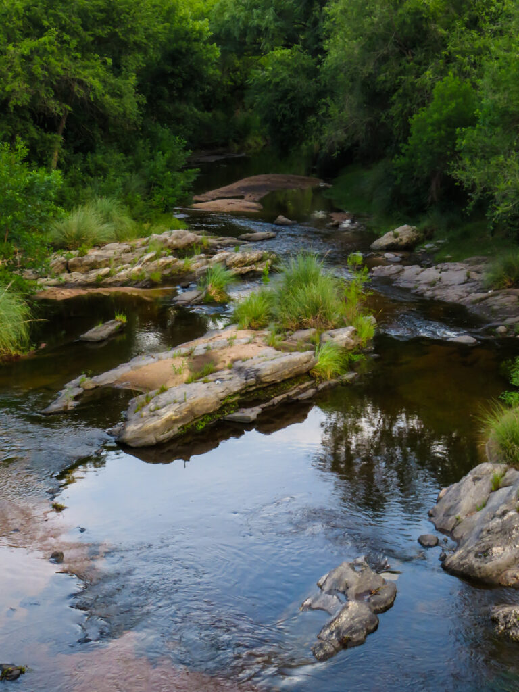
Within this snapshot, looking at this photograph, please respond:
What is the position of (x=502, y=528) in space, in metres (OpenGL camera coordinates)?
(2.48, -1.86, -6.89)

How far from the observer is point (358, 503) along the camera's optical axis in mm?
8164

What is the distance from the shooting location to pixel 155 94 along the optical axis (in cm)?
3114

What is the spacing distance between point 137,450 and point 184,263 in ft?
35.1

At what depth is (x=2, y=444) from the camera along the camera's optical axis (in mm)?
9281

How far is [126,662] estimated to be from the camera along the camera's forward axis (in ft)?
18.2

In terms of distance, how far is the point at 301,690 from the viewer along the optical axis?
5328mm

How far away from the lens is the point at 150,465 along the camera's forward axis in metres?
9.25

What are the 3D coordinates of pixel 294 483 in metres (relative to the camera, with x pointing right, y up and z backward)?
(0.45, -1.78, -8.77)

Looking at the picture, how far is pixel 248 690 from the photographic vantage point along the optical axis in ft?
17.3

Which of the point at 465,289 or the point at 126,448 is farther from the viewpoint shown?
the point at 465,289

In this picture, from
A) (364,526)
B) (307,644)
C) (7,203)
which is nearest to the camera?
(307,644)

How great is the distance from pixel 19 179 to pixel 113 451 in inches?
263

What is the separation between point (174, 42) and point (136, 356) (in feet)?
73.2

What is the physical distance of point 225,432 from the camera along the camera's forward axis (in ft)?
34.0

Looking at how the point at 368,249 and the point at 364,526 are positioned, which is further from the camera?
the point at 368,249

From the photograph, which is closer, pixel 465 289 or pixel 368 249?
pixel 465 289

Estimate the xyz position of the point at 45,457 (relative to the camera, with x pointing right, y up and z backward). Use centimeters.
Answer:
(-286, -149, -903)

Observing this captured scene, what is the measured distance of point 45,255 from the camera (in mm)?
14828

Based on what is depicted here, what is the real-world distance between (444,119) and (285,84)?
17.9 m

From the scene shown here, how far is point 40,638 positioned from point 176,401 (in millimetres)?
4824

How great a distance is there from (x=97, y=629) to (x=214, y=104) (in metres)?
47.6

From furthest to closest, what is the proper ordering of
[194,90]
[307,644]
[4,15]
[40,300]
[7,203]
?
1. [194,90]
2. [4,15]
3. [40,300]
4. [7,203]
5. [307,644]
